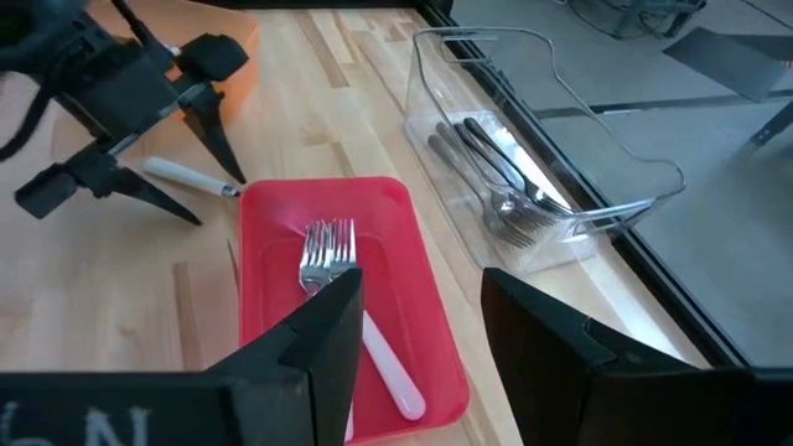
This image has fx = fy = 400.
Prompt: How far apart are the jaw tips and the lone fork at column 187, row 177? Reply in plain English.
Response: The straight-line distance between the gripper tips and the lone fork at column 187, row 177 is 32.3 cm.

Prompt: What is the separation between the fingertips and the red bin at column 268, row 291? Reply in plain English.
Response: The separation between the fingertips and the red bin at column 268, row 291 measures 23.6 cm.

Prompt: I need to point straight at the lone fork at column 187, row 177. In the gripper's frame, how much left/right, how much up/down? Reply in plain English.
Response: To line the gripper up with the lone fork at column 187, row 177 in its own frame, it should move 19.6 cm left and 3.7 cm down.

